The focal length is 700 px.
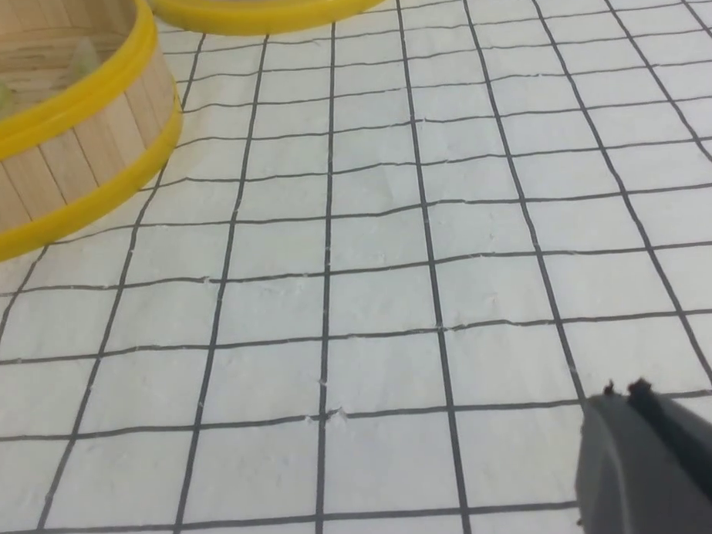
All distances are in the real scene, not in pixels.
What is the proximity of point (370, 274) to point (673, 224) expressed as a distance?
0.461 feet

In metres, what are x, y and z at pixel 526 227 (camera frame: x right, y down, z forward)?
(0.081, -0.019, 0.332)

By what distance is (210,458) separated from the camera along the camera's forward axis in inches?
10.10

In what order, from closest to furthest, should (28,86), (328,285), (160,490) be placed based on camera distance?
1. (160,490)
2. (328,285)
3. (28,86)

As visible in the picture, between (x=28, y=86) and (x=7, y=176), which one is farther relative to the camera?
(x=28, y=86)

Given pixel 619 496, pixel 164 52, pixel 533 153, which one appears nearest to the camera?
pixel 619 496

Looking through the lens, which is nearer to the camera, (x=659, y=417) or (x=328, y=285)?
(x=659, y=417)

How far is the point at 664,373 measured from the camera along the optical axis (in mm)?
263

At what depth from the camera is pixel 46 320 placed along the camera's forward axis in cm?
31.9

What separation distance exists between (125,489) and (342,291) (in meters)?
0.121

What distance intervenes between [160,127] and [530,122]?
0.211 metres

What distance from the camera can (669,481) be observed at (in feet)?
0.281

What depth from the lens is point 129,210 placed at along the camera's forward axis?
1.233ft

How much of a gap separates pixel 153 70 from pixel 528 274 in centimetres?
23.5

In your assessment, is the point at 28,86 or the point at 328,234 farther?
the point at 28,86

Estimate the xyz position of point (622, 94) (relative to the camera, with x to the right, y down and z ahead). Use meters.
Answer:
(0.154, -0.100, 0.409)

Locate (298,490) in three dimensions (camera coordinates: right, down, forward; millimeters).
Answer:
(-20, 78, 243)

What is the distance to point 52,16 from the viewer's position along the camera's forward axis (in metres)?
0.471

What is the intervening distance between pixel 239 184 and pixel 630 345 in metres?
0.218

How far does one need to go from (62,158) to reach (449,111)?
215 mm

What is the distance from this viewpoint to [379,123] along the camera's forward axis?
41.5cm

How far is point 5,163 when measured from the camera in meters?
0.332

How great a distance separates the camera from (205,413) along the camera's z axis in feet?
0.892
